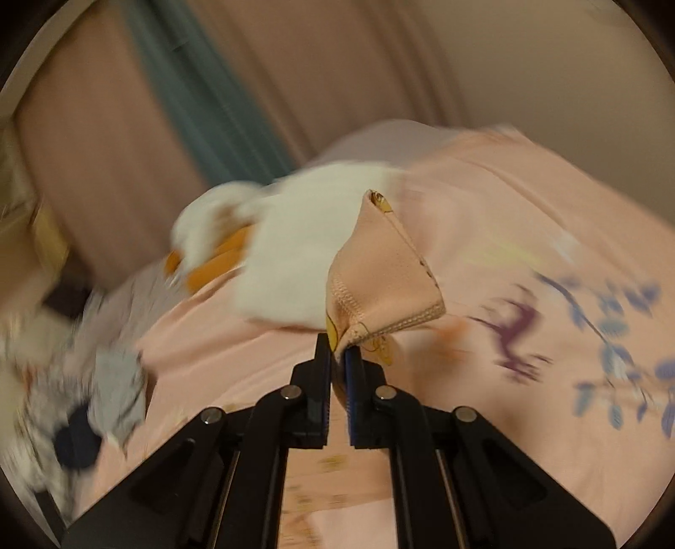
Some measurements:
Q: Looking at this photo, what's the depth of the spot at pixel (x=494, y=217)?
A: That's 37.4cm.
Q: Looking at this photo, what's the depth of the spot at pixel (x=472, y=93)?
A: That's 88.5cm.
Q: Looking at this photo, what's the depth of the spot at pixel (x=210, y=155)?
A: That's 94.7cm.
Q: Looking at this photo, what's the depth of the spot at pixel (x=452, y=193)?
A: That's 42.8cm.
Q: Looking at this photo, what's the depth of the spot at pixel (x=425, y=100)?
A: That's 100.1cm.
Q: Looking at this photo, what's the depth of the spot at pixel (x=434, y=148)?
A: That's 70.1cm.
